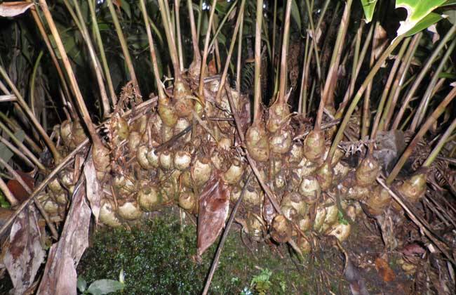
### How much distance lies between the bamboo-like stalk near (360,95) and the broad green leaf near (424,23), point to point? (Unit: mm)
roughly 206 millimeters

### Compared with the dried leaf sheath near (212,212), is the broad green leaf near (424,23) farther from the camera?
no

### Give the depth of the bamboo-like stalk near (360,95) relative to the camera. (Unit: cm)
roughly 83.3 centimeters

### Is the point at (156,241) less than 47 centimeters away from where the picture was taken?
no

